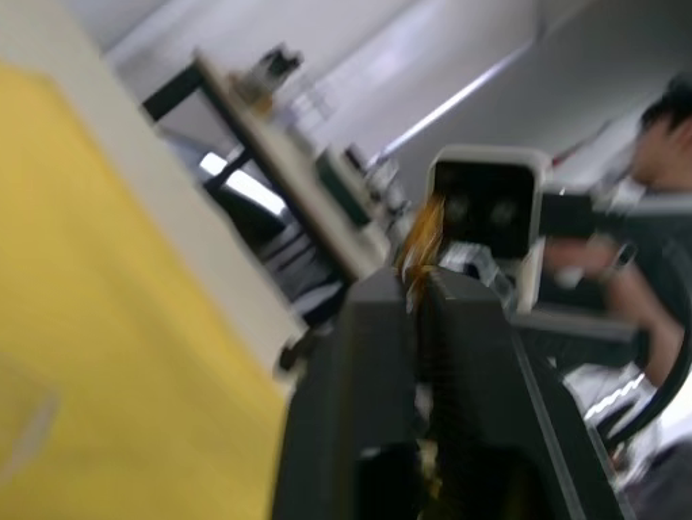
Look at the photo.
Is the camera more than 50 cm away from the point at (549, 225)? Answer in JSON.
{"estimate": false}
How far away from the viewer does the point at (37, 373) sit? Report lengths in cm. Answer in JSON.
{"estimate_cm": 26.0}
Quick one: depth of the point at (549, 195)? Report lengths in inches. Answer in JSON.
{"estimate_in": 8.0}
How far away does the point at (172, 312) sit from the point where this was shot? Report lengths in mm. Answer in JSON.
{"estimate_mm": 408}
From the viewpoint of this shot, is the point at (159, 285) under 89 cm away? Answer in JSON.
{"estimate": true}
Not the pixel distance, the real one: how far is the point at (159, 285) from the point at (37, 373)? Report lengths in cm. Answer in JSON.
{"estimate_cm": 16.2}
